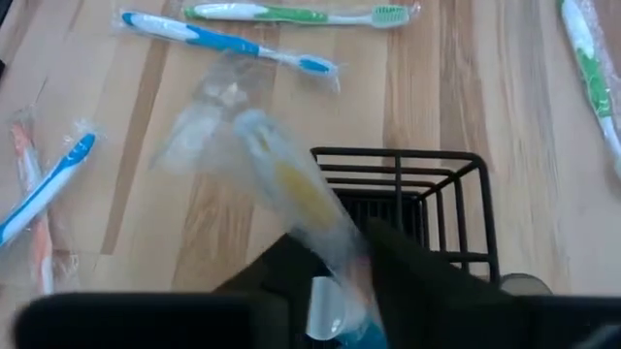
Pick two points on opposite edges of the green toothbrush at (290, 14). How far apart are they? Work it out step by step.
Real span ≈ 18.7 cm
Opposite edges: (185, 13), (410, 16)
Apparent span = √((410 - 185)² + (16 - 13)²) = 225 px
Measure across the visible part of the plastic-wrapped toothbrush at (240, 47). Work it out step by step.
Real span ≈ 18.5 cm
Opposite edges: (120, 15), (337, 73)
Apparent span = √((337 - 120)² + (73 - 15)²) = 225 px
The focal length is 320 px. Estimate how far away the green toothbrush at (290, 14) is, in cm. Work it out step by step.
Depth = focal length · real span / apparent span = 320 · 18.7 / 225 = 26.6 cm
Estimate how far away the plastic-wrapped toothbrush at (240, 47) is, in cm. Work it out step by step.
Depth = focal length · real span / apparent span = 320 · 18.5 / 225 = 26.3 cm
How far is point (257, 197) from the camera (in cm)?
22.3
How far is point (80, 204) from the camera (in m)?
0.220
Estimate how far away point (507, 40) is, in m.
0.262
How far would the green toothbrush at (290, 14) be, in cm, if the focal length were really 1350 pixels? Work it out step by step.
Depth = focal length · real span / apparent span = 1350 · 18.7 / 225 = 112.2 cm
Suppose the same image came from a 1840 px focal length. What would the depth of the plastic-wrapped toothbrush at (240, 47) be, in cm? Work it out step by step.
Depth = focal length · real span / apparent span = 1840 · 18.5 / 225 = 151.3 cm
